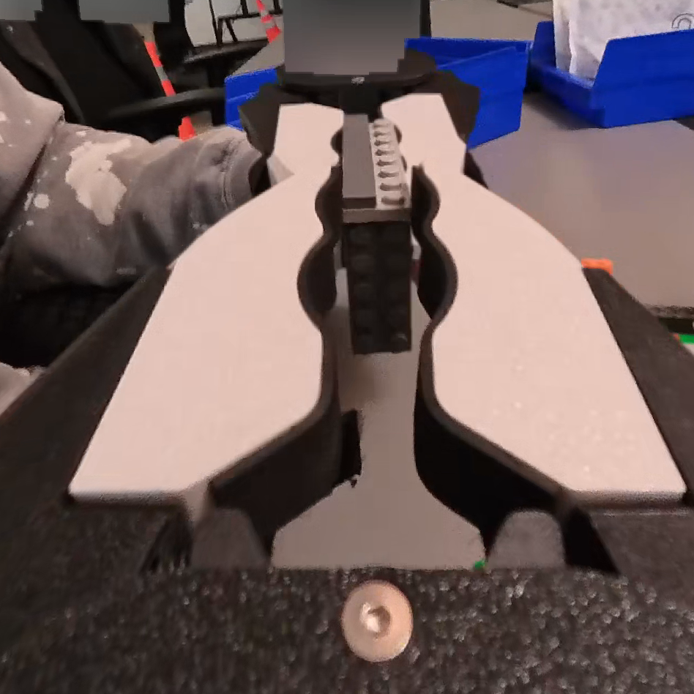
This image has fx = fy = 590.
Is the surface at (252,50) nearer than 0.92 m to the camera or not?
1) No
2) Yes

1

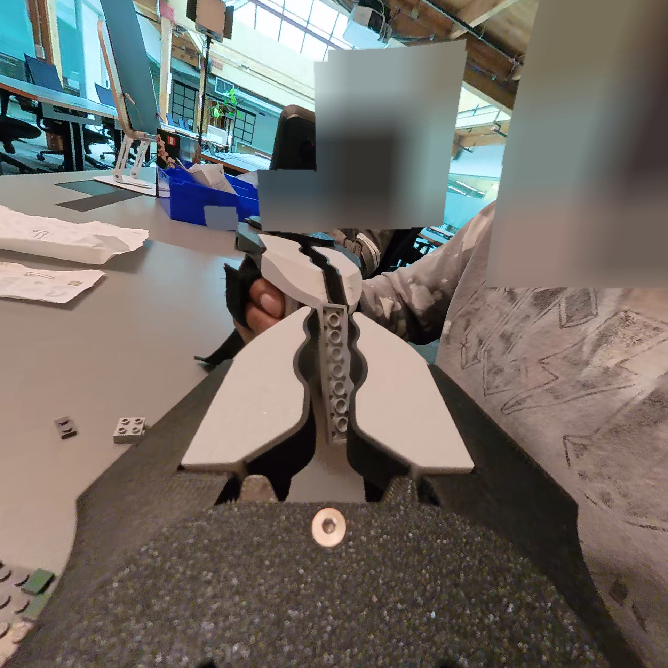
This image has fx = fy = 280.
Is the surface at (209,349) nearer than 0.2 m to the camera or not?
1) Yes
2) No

2

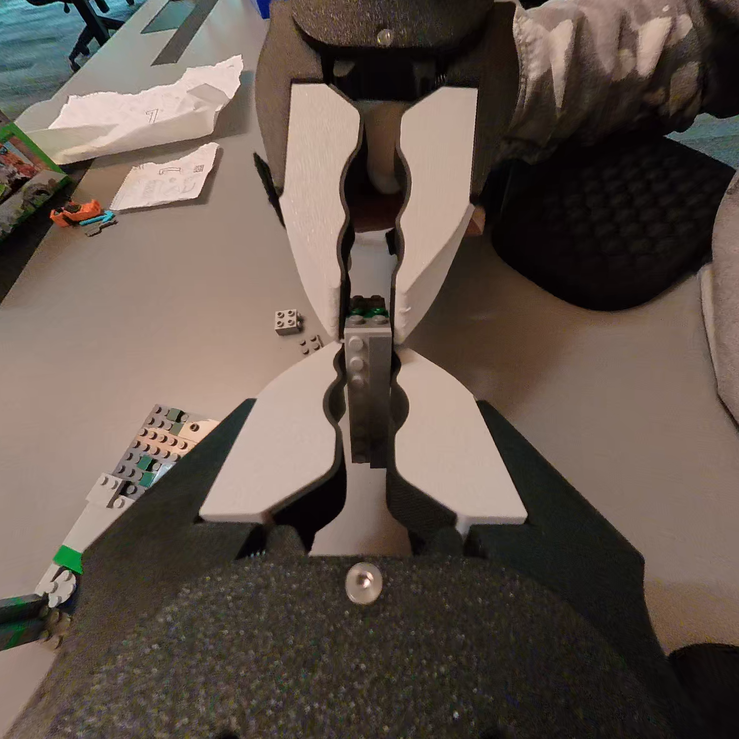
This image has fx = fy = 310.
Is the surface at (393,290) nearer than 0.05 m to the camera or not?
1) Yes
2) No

2

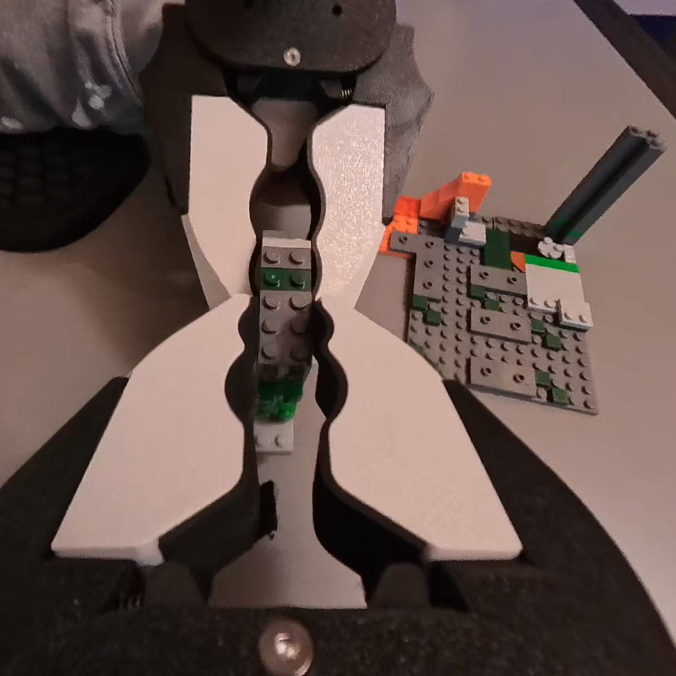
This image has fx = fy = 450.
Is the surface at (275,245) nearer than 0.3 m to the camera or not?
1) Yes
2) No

1

